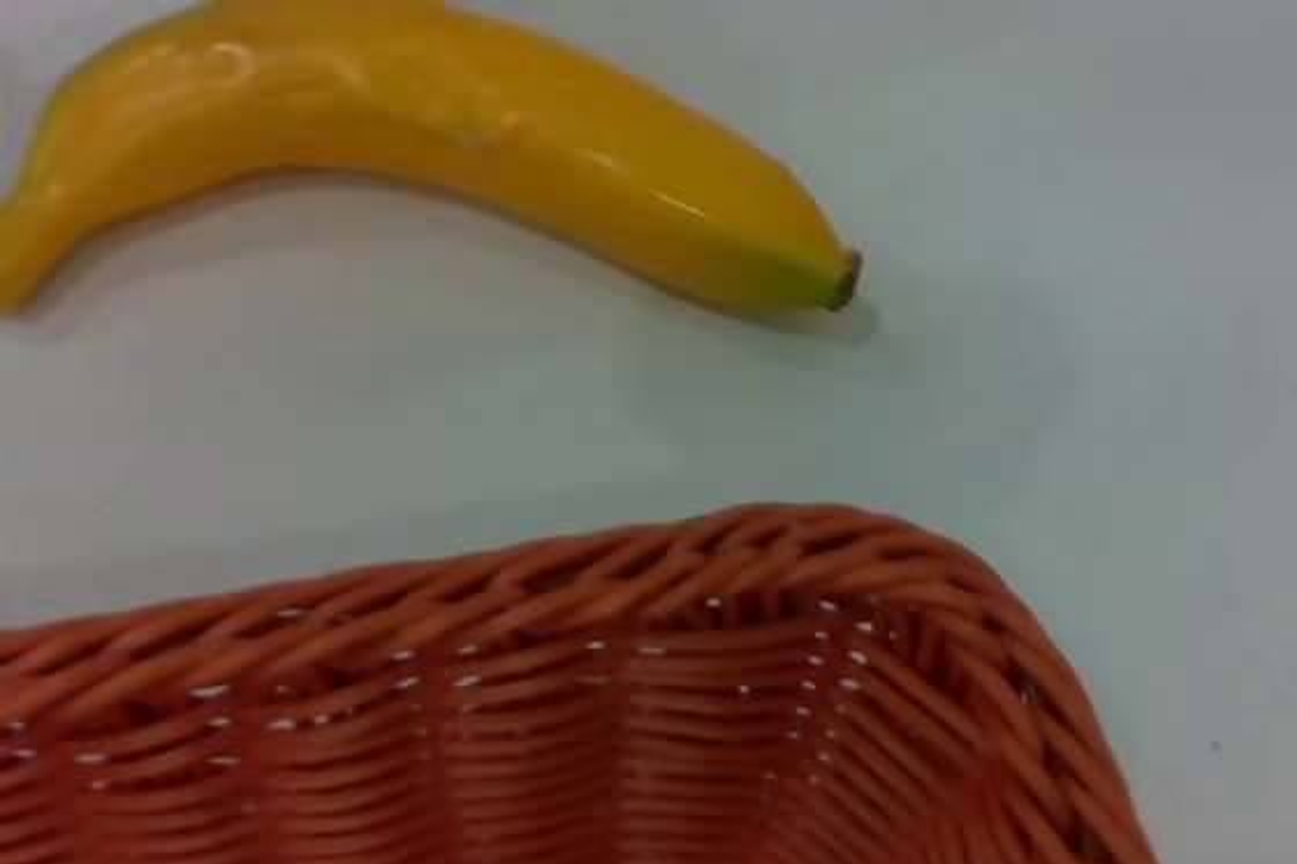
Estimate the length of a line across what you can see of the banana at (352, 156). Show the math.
Physical size ~ 15.2 cm
Edges: (26, 157), (767, 155)
Size in the image = sqrt((767 - 26)**2 + (157 - 155)**2) = 741 px
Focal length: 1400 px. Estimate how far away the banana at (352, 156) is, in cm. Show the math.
Distance = focal length * physical size / size in the image = 1400 * 15.2 / 741 = 28.7 cm
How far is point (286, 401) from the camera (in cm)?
29.5
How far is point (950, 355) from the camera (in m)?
0.318
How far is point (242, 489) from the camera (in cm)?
28.4
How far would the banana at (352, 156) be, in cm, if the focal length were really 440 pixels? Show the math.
Distance = focal length * physical size / size in the image = 440 * 15.2 / 741 = 9.0 cm
